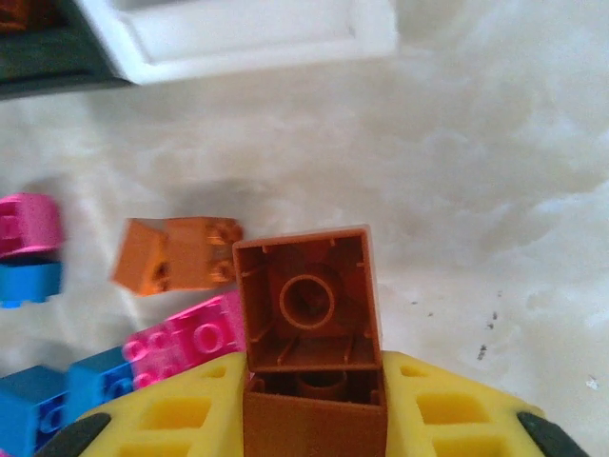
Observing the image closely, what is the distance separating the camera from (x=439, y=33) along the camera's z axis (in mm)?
160

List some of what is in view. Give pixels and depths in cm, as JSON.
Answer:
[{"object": "orange brick", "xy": [309, 315], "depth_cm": 9.7}]

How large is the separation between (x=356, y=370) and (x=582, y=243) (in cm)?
11.4

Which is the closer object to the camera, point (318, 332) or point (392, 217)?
point (318, 332)

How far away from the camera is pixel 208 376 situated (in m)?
0.079

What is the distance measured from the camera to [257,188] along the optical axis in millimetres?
185

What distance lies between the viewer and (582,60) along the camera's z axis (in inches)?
5.68

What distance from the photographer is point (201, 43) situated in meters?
0.153

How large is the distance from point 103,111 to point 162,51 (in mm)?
78

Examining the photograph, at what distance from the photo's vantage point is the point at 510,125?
152 millimetres

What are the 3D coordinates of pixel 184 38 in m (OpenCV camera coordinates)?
(-0.050, -0.080, 0.153)

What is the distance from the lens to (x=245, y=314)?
3.66 inches

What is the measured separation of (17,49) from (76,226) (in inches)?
3.70

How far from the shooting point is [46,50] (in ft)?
0.573

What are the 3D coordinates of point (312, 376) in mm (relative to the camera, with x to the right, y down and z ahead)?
(2, 35, 91)

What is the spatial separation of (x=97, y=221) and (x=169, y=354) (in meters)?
0.094

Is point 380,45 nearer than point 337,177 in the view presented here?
Yes
